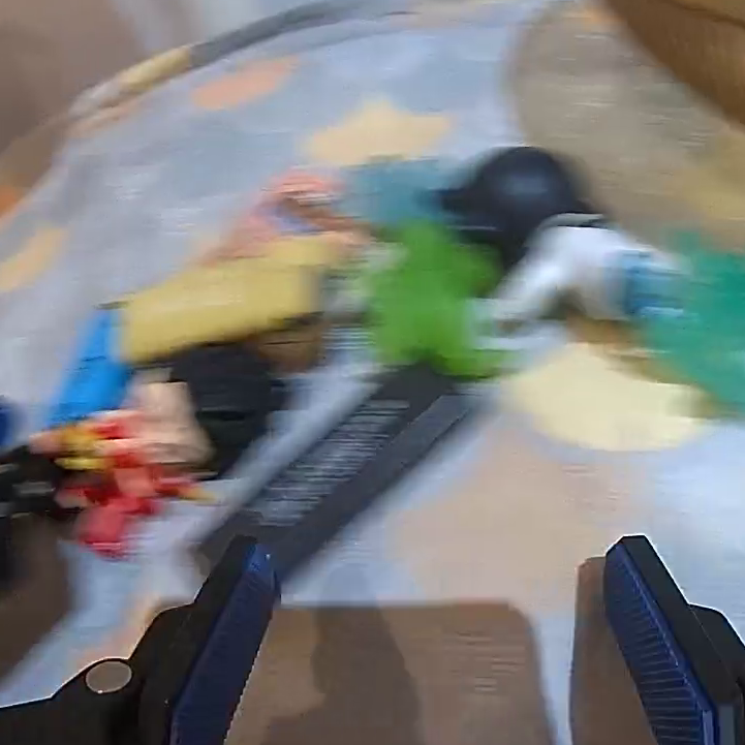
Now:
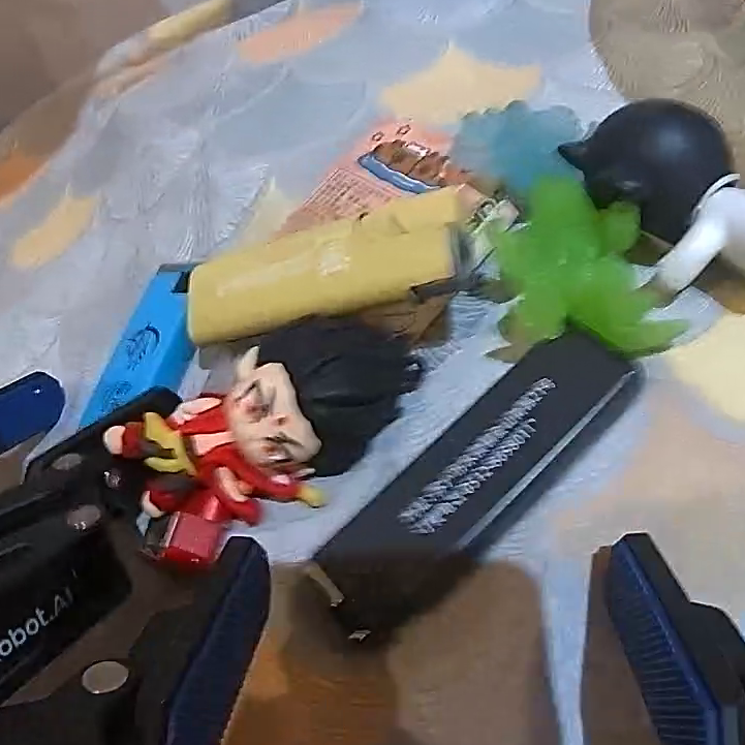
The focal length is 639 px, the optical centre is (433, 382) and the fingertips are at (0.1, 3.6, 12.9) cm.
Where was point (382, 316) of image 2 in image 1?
[268, 344]
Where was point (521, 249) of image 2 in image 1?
[387, 286]
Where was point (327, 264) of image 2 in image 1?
[224, 297]
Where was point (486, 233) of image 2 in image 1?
[360, 271]
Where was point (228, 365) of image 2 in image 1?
[146, 383]
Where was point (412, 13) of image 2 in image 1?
[350, 64]
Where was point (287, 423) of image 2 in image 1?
[187, 432]
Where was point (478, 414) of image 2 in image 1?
[342, 430]
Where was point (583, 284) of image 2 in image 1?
[432, 316]
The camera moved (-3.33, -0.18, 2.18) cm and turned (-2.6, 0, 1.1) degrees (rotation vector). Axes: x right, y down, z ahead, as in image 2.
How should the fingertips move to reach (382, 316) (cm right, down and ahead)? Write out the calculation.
Match in image 1: (268, 344)
Lens distortion: small
Corrected for the turn = (268, 344) rotated by (2.6, 0, -1.1) degrees = (266, 318)
Shift in x = 266 - 382 = -116 px
Pixels from centre = 266 - 433 = -167 px
Depth = (focal length × move right - pixels from centre × move ahead) / shift = (639 × (-3.33) - (-167) × 2.18) / (-116) = (-2127.87 - (-364.06)) / (-116) = -1763.81 / (-116) = 15.2 cm
Right of the camera = (x - centre x) × depth / focal length = (382 - 433) × 15.2 / 639 = -1.2 cm
Down from the camera = (y - centre y) × depth / focal length = (316 - 382) × 15.2 / 639 = -1.6 cm
Offset = (right, down, depth) - fingertips = (-1.2, -1.6, 15.2) - (0.1, 3.6, 12.9) = (-1.3, -5.2, 2.3) cm
Between the fingers? no
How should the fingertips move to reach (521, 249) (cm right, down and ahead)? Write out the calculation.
Match in image 1: (387, 286)
Lens distortion: small
Corrected for the turn = (387, 286) rotated by (2.6, 0, -1.1) degrees = (385, 257)
Shift in x = 385 - 521 = -136 px
Pixels from centre = 385 - 433 = -48 px
Depth = (focal length × move right - pixels from centre × move ahead) / shift = (639 × (-3.33) - (-48) × 2.18) / (-136) = (-2127.87 - (-104.64)) / (-136) = -2023.23 / (-136) = 14.9 cm
Right of the camera = (x - centre x) × depth / focal length = (521 - 433) × 14.9 / 639 = 2.1 cm
Down from the camera = (y - centre y) × depth / focal length = (249 - 382) × 14.9 / 639 = -3.1 cm
Offset = (right, down, depth) - fingertips = (2.1, -3.1, 14.9) - (0.1, 3.6, 12.9) = (2.0, -6.7, 2.0) cm
Between the fingers? no
